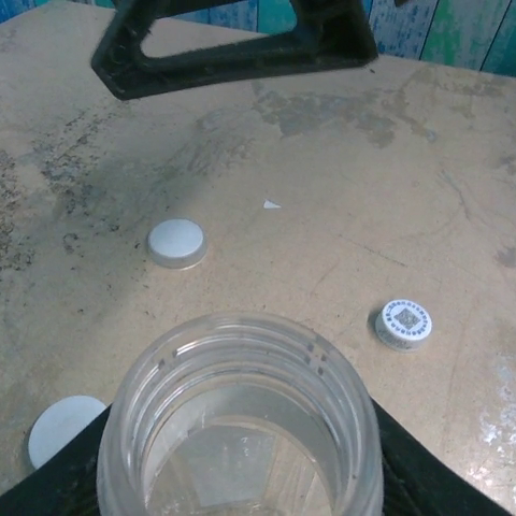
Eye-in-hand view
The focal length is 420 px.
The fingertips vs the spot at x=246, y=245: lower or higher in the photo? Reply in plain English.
The fingertips are lower in the photo.

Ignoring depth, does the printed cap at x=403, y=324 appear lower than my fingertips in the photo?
No.

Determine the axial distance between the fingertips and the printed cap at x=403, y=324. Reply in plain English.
Depth-wise, along the approach, the printed cap at x=403, y=324 lies in front of the fingers by 5.1 inches.

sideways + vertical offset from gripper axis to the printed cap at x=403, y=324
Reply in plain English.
The alignment correction needed for the printed cap at x=403, y=324 in the gripper's own frame is 3.7 inches to the right and 2.8 inches down.

